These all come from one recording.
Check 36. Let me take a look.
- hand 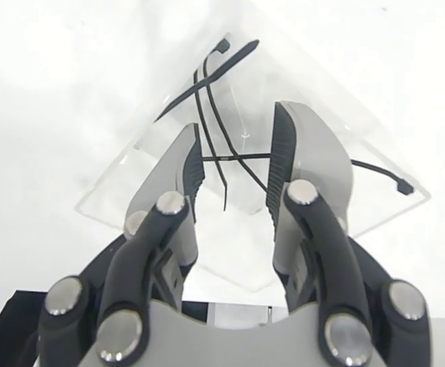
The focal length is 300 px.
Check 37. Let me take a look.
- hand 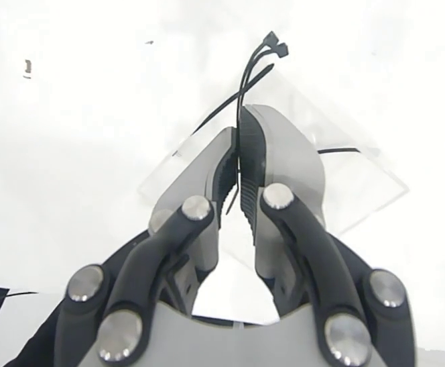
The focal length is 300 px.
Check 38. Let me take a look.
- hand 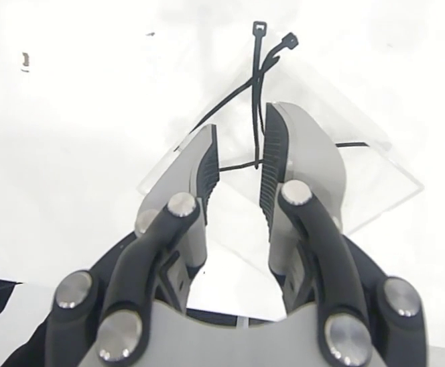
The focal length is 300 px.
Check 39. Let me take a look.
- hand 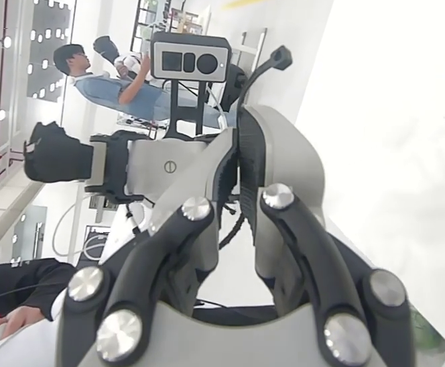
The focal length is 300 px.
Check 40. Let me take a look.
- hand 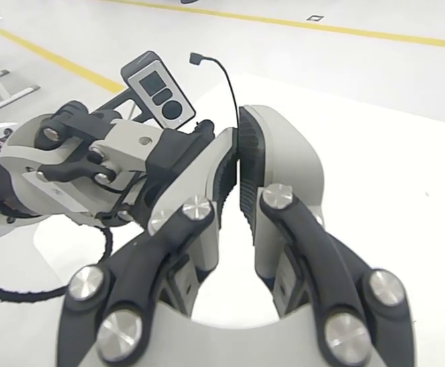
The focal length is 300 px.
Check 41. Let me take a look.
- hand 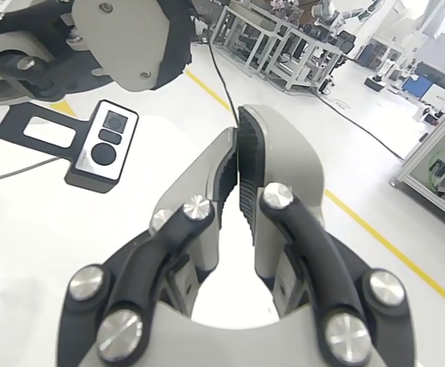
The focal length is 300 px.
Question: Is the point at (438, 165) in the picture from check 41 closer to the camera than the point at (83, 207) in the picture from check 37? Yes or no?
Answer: No

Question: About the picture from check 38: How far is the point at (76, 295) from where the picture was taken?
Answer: 3.0 inches

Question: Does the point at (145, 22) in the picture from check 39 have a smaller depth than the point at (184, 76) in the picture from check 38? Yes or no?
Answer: No

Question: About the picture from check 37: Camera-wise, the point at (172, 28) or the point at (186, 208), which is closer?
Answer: The point at (186, 208)

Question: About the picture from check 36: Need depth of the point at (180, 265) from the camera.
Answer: 3.6 inches

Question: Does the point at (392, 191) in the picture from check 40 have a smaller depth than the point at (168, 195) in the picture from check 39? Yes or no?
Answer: No

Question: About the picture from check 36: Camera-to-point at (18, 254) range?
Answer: 9.0 inches

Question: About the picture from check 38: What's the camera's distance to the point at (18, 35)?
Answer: 6.0 inches

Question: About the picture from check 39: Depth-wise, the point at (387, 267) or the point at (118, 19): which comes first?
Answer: The point at (387, 267)

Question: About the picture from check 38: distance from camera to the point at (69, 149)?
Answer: 7.8 inches

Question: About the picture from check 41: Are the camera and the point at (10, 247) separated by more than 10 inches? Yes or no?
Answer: Yes

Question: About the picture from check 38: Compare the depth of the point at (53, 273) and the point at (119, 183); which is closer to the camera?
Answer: The point at (119, 183)

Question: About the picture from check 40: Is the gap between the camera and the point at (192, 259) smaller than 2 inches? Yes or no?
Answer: No

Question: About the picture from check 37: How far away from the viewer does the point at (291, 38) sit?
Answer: 5.5 inches

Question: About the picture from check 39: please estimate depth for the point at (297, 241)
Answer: 3.2 inches

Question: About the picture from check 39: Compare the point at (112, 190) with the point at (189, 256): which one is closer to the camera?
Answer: The point at (189, 256)

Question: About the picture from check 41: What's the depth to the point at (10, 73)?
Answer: 5.2 inches

